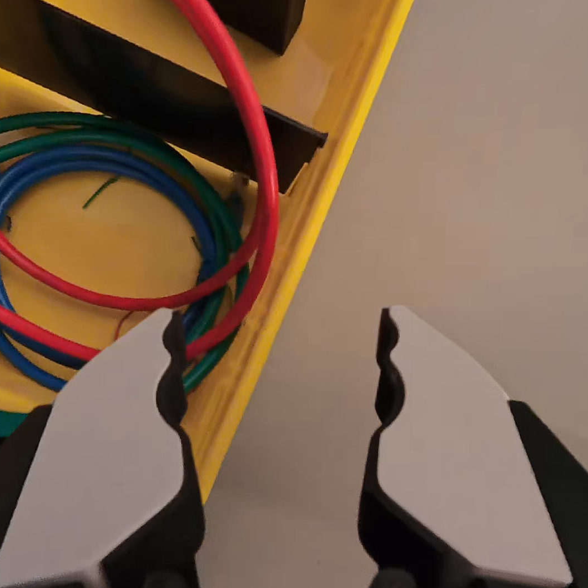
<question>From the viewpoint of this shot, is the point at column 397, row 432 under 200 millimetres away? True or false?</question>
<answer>True</answer>
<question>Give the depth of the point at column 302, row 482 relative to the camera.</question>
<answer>232 millimetres</answer>
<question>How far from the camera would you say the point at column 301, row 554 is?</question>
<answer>227 millimetres</answer>
